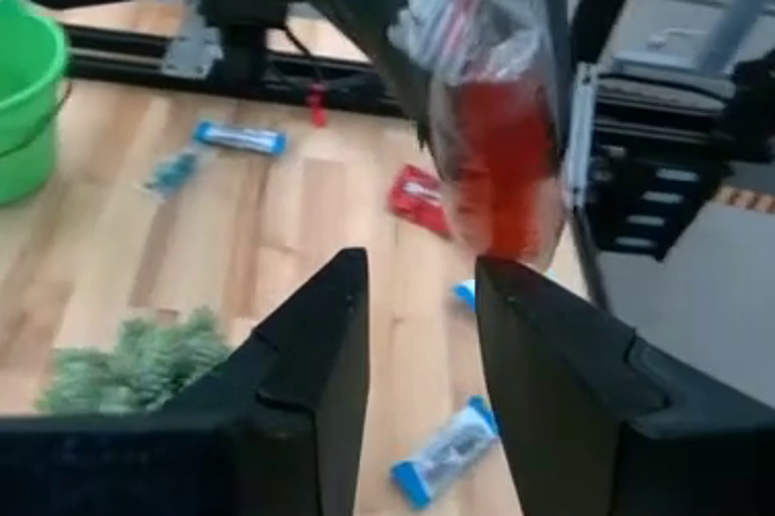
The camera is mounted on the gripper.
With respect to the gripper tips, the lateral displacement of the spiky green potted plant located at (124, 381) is 14 cm to the left.
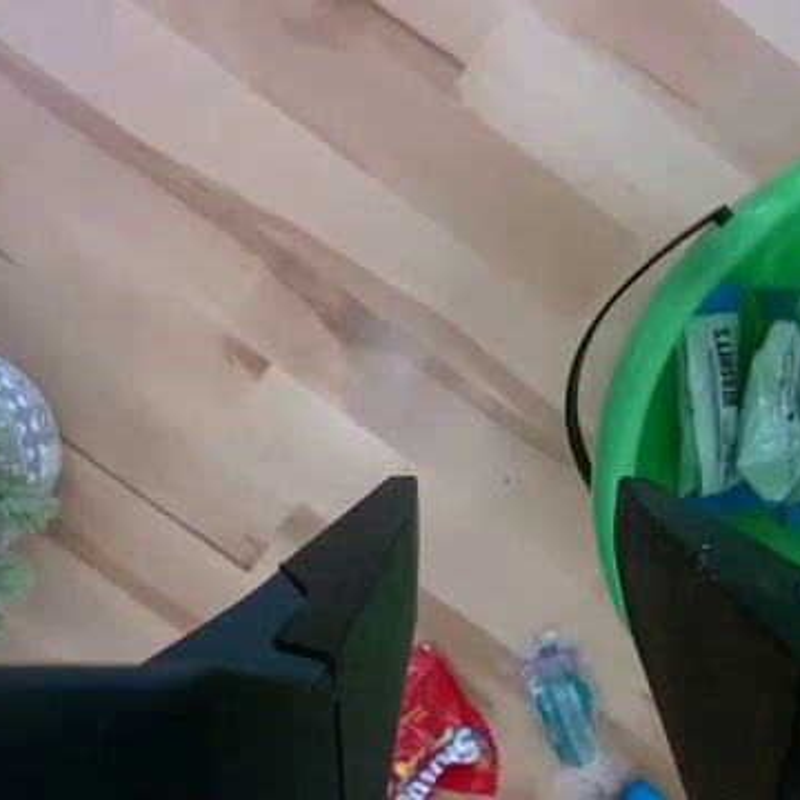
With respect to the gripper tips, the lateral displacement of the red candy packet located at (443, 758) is 2 cm to the left.
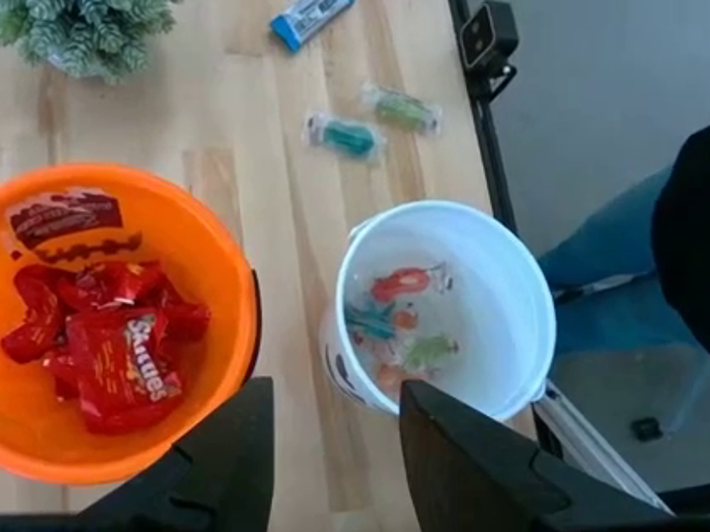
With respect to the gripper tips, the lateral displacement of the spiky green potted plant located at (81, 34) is 15 cm to the left.
